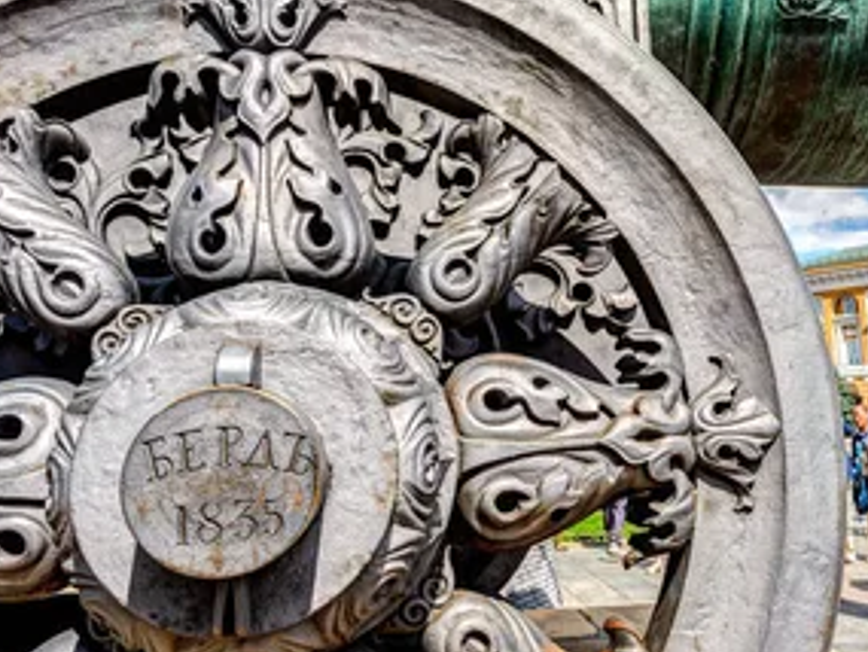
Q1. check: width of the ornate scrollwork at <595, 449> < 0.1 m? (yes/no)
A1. no

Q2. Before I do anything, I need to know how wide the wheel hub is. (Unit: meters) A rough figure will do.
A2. roughly 0.6 m

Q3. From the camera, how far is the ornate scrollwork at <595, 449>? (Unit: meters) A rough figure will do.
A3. That's 2.2 m.

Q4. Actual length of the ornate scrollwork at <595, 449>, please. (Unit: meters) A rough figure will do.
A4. 0.5 m.

